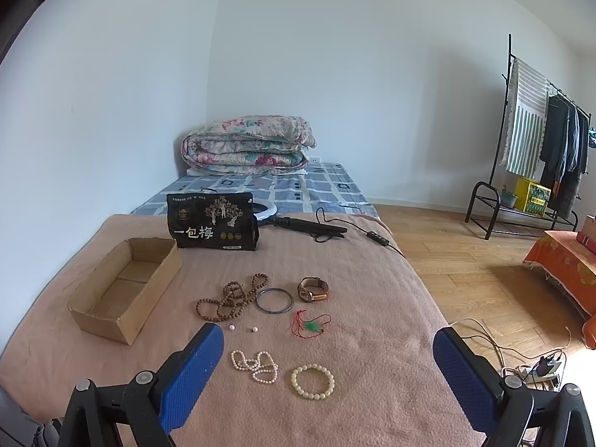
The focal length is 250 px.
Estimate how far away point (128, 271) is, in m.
0.465
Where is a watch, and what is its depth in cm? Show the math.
Position in the image: (312, 289)
Edge pixels: (297, 291), (328, 286)
Apparent size = √((328 - 297)² + (291 - 286)²) = 31 px
Actual size ≈ 6.3 cm
Distance from the camera = focal length × actual size / apparent size = 250 × 6.3 / 31 = 50.8 cm
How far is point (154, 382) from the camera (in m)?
0.063
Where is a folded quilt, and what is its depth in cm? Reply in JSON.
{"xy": [248, 144], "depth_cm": 123.6}
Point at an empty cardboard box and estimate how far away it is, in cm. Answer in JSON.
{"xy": [122, 287], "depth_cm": 41.9}
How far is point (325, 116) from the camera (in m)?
1.633
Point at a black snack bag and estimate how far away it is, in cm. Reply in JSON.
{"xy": [212, 221], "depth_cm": 57.4}
